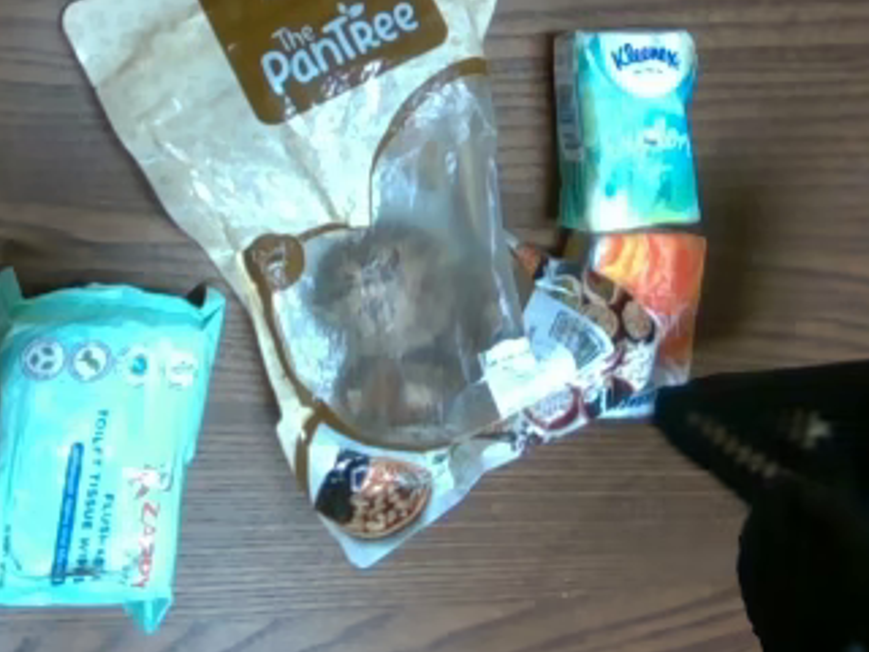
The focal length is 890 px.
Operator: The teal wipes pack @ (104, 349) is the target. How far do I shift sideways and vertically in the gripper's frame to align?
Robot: left: 7.2 cm, down: 10.2 cm
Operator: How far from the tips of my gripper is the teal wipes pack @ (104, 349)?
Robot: roughly 21.1 cm
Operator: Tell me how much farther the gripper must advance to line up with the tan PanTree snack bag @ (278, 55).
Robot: roughly 20.6 cm
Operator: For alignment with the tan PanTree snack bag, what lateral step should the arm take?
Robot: left: 1.4 cm
